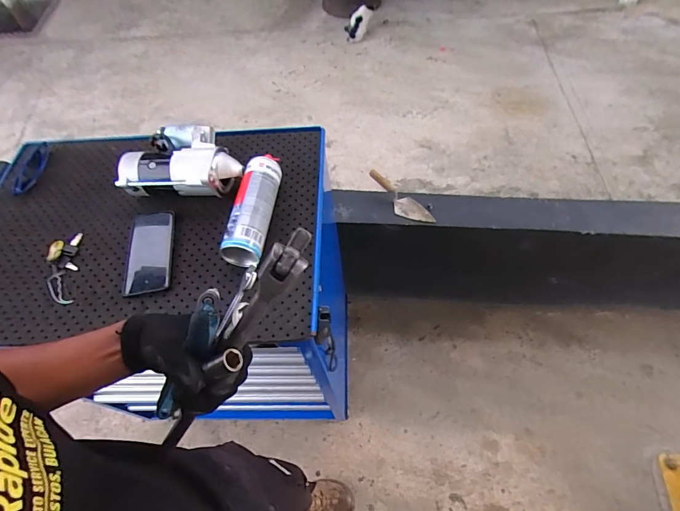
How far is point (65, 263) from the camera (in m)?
0.68
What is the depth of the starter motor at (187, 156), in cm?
72.0
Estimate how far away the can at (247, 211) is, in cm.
67.5
